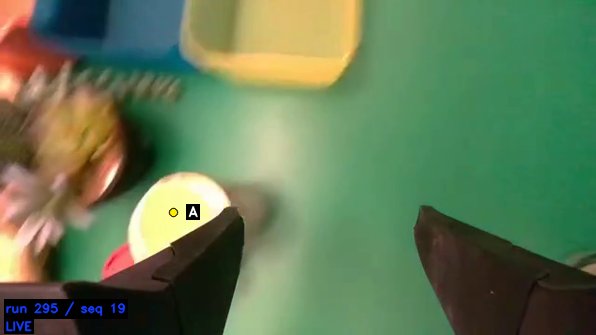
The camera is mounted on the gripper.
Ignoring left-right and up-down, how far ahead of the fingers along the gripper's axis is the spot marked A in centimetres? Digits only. 7.4
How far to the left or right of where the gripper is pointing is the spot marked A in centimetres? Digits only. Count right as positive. -9.1
